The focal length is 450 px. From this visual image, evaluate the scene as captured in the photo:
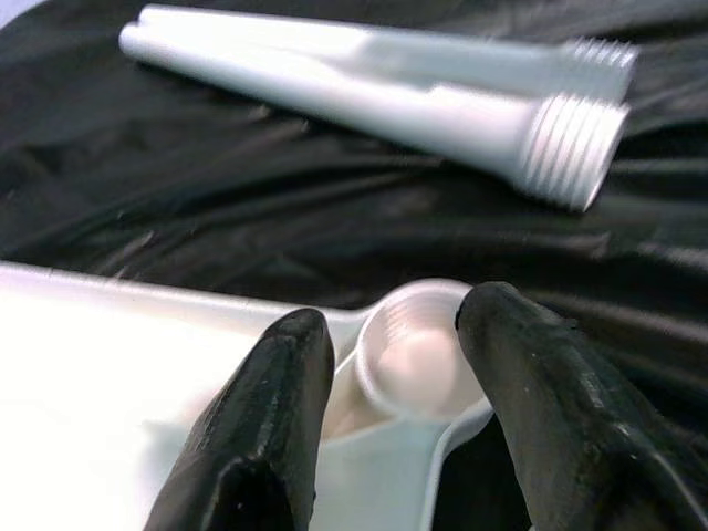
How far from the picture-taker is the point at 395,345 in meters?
0.161

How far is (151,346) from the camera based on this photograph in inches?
7.40

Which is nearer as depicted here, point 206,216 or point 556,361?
point 556,361

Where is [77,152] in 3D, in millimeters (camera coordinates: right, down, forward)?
(-181, -74, 289)

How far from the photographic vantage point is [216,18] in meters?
0.289

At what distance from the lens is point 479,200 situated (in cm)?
19.7

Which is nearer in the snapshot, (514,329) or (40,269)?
(514,329)

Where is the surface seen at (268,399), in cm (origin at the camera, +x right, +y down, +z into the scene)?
(-1.3, 1.9, 6.5)

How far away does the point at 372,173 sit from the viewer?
0.732 feet

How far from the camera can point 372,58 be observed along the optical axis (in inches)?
9.57

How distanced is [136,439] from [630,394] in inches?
6.78

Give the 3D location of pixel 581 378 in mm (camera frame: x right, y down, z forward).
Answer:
(31, 16, 63)

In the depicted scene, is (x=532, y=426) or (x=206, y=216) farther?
(x=206, y=216)

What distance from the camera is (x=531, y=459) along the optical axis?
0.235 feet

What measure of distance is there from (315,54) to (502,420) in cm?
23.0

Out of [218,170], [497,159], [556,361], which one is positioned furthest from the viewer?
[218,170]

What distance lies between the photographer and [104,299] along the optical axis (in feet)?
0.667

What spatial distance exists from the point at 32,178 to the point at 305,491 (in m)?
0.299

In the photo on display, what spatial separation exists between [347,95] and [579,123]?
10.9cm

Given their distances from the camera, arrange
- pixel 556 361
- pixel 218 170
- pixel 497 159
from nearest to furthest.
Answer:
1. pixel 556 361
2. pixel 497 159
3. pixel 218 170

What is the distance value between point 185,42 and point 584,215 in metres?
0.261

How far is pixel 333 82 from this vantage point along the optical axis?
0.227 metres

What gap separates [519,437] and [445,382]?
74mm
